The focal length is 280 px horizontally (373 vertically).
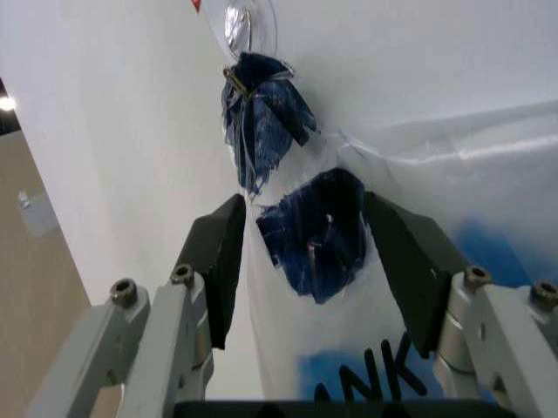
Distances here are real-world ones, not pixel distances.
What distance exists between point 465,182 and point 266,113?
0.277 feet

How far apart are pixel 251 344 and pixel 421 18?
205mm

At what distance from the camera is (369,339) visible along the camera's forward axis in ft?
0.47

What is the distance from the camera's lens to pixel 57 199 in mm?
684

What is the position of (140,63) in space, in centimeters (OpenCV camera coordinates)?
(-11.9, -9.8, 24.8)

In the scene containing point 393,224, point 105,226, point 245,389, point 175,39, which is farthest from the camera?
point 105,226

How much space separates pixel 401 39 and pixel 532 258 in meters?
0.07

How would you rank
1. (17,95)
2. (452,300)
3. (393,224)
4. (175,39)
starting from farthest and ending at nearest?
(17,95) → (175,39) → (393,224) → (452,300)

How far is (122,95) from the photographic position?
28.8 centimetres

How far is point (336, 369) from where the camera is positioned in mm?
165

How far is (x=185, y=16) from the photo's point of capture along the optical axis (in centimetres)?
19.3

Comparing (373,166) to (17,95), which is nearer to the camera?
(373,166)

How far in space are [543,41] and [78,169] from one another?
1.874 ft

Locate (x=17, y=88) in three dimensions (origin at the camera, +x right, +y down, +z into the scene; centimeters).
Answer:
(-62.2, -22.2, 67.6)

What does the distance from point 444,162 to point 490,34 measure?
0.110 ft

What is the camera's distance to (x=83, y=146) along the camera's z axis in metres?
0.42

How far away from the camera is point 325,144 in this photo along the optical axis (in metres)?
0.14

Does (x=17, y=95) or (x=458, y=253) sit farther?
(x=17, y=95)

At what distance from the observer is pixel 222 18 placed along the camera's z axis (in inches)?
6.66

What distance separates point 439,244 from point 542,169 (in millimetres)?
37

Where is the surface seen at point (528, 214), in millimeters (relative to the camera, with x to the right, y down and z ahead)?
(83, 1, 92)

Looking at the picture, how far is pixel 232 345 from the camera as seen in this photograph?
0.855 feet

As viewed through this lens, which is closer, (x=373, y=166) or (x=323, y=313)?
(x=373, y=166)
